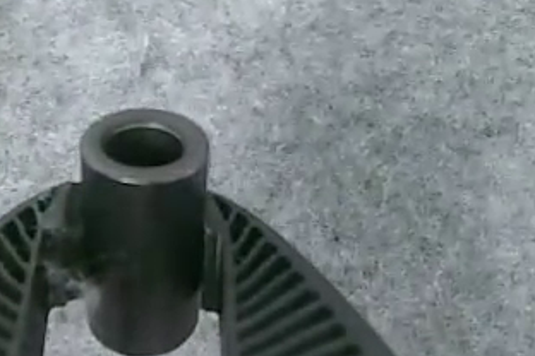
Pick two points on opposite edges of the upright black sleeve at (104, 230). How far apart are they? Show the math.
Real size ~ 2.4 cm
Edges: (39, 228), (204, 235)
Size in pixels = sqrt((204 - 39)**2 + (235 - 228)**2) = 165 px
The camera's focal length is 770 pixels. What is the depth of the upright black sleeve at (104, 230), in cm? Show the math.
Distance = focal length * real size / size in pixels = 770 * 2.4 / 165 = 11.2 cm
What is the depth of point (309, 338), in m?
0.09
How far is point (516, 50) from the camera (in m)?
0.25
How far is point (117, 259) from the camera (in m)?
0.11
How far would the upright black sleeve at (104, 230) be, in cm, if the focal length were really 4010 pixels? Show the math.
Distance = focal length * real size / size in pixels = 4010 * 2.4 / 165 = 58.3 cm
